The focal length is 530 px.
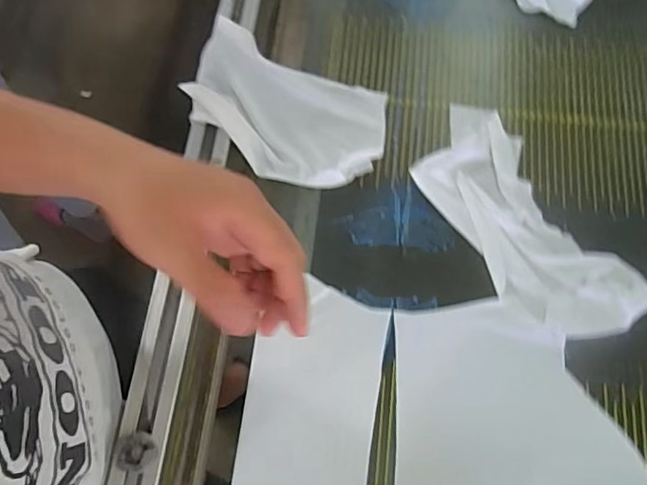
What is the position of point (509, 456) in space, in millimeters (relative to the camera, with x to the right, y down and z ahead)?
(205, 237, 561)

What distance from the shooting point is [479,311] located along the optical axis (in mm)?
607

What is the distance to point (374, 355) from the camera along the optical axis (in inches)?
23.28

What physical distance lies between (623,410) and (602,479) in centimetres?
7.9

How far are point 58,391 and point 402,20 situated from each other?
68.6 centimetres

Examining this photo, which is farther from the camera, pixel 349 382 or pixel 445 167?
pixel 445 167

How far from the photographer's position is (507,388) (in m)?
0.581

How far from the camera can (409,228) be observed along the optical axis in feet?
2.153

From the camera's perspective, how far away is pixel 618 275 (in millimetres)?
622

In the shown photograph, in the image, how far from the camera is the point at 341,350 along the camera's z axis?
59.6 cm

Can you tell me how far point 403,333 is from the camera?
605mm

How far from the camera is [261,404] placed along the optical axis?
58.1 centimetres

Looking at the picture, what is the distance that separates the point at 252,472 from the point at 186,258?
35.3 cm

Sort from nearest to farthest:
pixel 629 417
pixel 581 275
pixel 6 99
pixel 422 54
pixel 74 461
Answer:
pixel 6 99 < pixel 74 461 < pixel 629 417 < pixel 581 275 < pixel 422 54

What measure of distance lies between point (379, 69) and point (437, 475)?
532 millimetres

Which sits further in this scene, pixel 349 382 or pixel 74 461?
pixel 349 382

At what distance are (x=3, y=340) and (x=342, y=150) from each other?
46.0 centimetres

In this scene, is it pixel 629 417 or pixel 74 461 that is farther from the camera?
pixel 629 417

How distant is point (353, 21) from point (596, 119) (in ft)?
1.208

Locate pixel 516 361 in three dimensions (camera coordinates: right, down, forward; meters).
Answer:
(0.220, 0.136, 0.586)

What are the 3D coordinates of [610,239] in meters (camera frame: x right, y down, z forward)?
(0.354, -0.003, 0.642)

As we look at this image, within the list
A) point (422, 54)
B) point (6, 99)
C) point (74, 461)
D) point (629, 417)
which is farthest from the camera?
point (422, 54)

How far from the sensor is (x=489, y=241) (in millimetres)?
641
